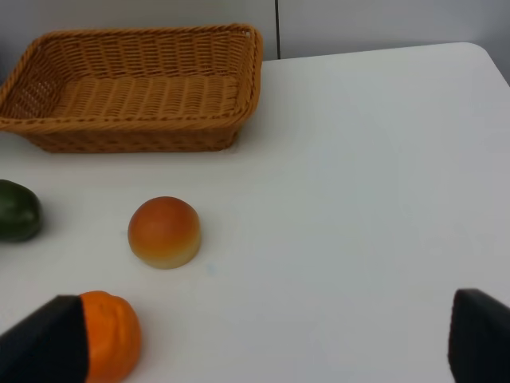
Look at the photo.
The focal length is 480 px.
what's the in-plane offset to the orange at pixel (107,336) from the tool tip's line Left 4 inches, down 6 inches
Tell me whether the tan basket at pixel (135,140) is left or right of the end effector. Left
Along the approach axis only, how far from the fingertips to the tan basket at pixel (135,140)? 17 inches
how much further forward from the jaw tips to the orange at pixel (107,336) 7 inches
